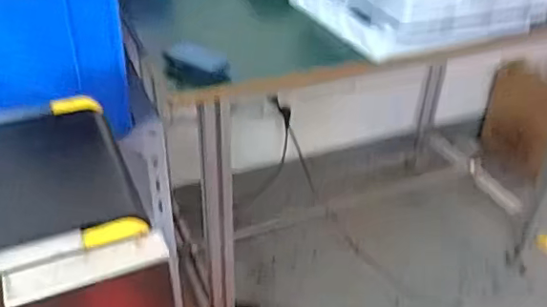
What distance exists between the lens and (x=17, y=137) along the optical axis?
924mm

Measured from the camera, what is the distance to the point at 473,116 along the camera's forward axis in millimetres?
1734

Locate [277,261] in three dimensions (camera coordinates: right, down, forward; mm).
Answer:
(11, 278, 1399)

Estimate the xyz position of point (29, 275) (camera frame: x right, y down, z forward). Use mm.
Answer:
(-184, 92, 415)

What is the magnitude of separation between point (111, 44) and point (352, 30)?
36.3 cm

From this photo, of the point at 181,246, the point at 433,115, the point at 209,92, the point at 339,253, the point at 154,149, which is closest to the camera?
the point at 209,92

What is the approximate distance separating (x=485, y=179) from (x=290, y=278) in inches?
24.32

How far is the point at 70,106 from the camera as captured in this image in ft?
2.04

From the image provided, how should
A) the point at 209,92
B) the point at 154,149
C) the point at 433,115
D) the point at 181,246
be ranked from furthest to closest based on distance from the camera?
1. the point at 433,115
2. the point at 181,246
3. the point at 154,149
4. the point at 209,92

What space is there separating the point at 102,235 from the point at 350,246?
43.53 inches

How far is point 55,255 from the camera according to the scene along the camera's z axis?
17.01 inches

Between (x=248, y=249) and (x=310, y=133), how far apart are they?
45.7 centimetres

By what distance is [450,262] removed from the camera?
1.37 m

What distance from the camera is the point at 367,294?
52.95 inches

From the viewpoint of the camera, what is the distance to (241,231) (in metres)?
1.46

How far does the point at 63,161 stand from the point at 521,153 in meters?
1.33

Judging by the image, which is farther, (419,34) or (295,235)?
(295,235)

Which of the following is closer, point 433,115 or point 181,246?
point 181,246

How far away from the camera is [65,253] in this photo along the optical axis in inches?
17.15

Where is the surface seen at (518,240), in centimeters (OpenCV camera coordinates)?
(64.4, 22.9, 141.8)

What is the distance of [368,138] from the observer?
1685 mm

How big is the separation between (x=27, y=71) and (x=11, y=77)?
2.0cm

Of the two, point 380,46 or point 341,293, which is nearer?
point 380,46
